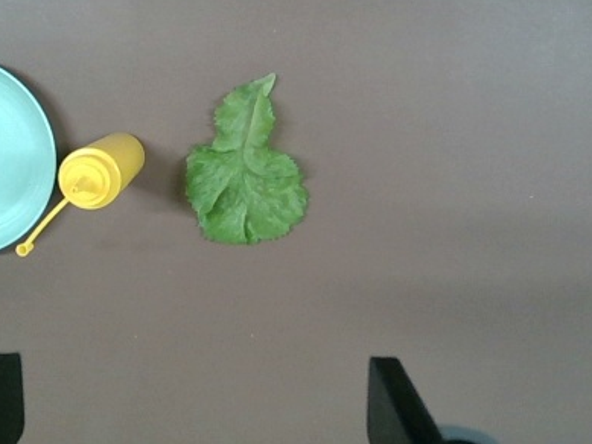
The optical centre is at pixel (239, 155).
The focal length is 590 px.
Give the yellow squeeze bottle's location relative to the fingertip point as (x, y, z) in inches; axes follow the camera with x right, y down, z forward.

-3.7, -2.0, 10.8

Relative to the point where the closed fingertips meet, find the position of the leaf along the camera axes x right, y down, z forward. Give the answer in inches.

0.6, -1.1, 16.3

